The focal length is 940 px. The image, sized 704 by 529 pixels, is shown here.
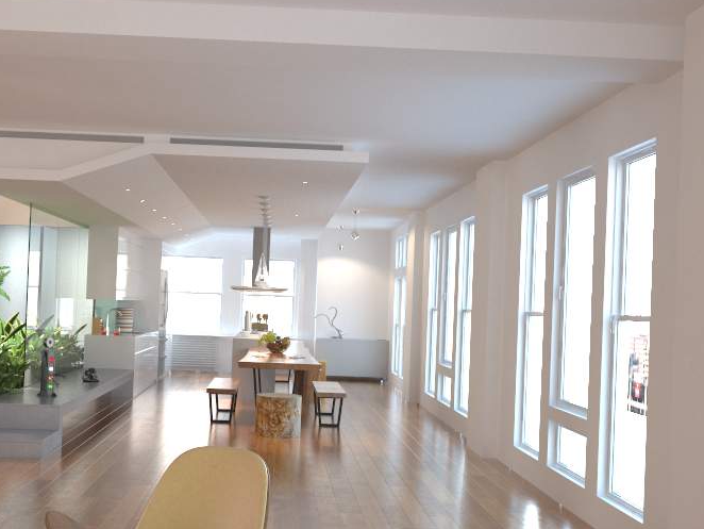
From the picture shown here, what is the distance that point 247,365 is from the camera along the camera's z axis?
387 inches

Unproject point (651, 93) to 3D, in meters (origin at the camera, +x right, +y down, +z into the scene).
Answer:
(1.67, -0.96, 5.41)

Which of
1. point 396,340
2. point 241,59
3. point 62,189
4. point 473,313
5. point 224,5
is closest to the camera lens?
point 224,5

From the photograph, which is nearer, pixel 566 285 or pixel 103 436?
pixel 566 285

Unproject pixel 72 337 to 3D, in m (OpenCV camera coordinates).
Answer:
(-3.51, 0.92, 11.68)

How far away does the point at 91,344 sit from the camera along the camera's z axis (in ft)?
40.5

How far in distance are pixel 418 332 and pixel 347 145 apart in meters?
5.79

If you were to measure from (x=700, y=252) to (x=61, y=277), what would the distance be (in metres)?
8.22

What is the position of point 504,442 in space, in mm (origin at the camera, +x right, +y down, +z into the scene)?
(1336, 1560, 8320)

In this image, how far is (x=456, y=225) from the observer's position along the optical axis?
36.0 feet

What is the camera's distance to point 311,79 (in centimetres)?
578

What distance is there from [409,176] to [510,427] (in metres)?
3.02

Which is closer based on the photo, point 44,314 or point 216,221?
point 44,314

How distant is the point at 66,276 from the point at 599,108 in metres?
7.15

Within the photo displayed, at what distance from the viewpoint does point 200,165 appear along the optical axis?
832 cm

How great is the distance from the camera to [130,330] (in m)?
14.1

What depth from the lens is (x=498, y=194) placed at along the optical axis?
28.6 ft

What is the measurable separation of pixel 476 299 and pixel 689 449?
476 cm

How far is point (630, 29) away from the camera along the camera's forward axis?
483cm

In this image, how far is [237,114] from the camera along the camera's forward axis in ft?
22.7

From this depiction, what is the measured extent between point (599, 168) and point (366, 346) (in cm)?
1086

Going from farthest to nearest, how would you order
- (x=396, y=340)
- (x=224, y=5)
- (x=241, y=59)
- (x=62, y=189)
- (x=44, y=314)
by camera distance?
(x=396, y=340) → (x=44, y=314) → (x=62, y=189) → (x=241, y=59) → (x=224, y=5)

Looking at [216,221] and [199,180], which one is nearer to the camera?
[199,180]
